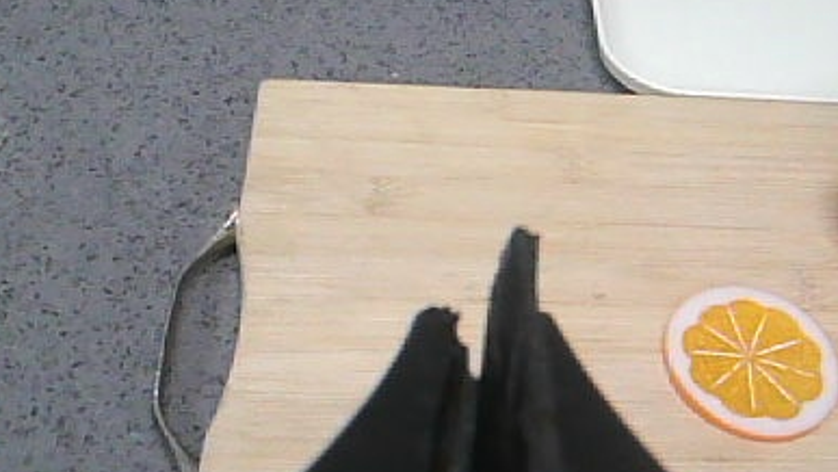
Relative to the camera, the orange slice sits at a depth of 0.348 meters.
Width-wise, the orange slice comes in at 0.058 meters.
